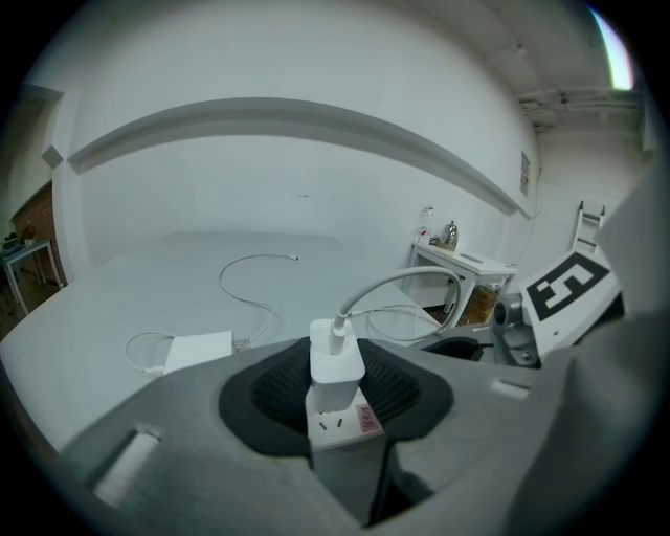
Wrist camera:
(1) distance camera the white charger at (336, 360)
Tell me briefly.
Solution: Approximately 89mm.
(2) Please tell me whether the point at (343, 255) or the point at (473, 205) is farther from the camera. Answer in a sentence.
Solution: The point at (473, 205), it's more distant.
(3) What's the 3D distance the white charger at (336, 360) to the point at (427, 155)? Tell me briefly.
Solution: 1430mm
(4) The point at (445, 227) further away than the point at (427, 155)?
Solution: Yes.
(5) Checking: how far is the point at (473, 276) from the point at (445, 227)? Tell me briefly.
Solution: approx 582mm
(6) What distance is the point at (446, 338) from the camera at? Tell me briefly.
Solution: About 125mm.
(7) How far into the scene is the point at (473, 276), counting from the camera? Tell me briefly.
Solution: Around 690mm.
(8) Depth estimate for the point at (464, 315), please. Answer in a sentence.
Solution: Its depth is about 1550mm.
